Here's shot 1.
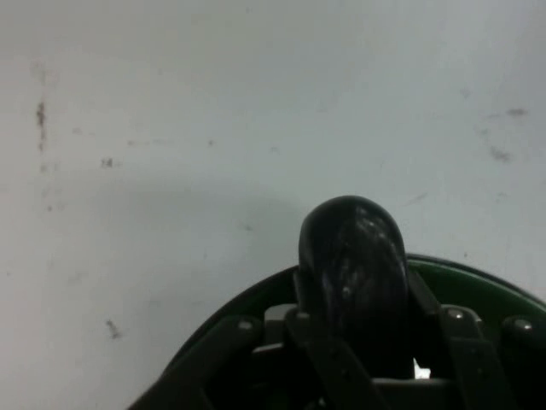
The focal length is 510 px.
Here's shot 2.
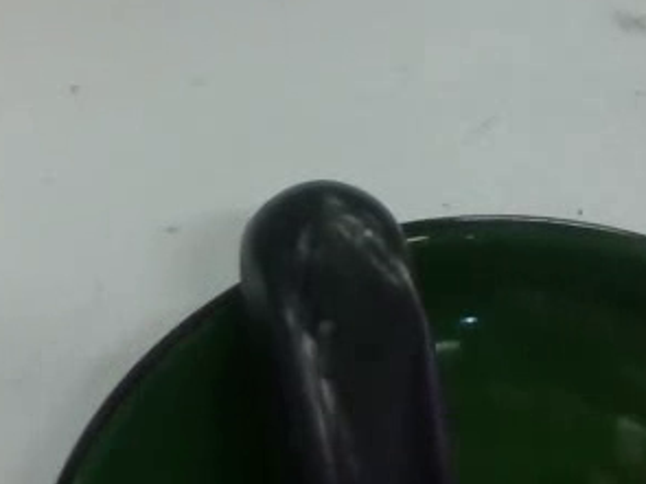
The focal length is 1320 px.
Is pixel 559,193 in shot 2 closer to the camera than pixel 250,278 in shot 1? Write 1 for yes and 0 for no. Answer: 0
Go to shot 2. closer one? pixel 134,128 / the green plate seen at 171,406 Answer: The green plate seen at 171,406.
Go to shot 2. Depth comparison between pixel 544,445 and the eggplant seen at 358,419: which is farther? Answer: Pixel 544,445.
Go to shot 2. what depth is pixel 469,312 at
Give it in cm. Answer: 35.2 centimetres.
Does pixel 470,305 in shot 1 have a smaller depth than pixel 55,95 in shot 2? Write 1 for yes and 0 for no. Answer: 1
